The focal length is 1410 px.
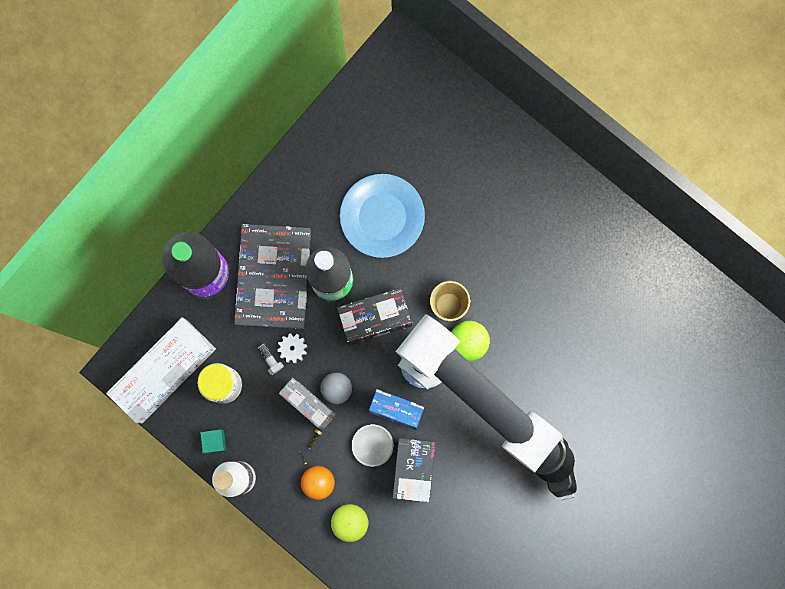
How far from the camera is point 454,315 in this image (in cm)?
257.8

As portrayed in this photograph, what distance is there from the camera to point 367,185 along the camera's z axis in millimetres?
2598

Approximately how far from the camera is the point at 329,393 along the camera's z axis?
99.03 inches

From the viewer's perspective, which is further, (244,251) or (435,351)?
(244,251)

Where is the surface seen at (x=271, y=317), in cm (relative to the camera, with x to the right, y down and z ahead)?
(-21.9, 4.2, 256.5)

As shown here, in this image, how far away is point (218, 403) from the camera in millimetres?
2553

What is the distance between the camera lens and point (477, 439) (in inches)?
100.65

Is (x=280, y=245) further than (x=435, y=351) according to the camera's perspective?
Yes

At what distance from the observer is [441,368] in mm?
2152

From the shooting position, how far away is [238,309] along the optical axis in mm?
2567

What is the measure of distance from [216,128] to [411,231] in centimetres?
57.5

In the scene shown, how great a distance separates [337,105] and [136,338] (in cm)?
56.9

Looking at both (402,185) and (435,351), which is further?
(402,185)

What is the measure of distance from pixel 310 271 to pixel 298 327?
0.739 ft

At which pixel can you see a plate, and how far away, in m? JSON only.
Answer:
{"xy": [382, 215], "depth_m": 2.600}

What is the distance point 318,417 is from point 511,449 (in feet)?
1.149

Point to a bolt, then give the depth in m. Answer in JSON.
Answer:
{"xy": [270, 360], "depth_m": 2.555}

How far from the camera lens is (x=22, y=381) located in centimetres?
345.2

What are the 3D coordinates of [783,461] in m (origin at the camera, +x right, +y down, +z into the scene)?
(0.704, 0.301, 2.548)
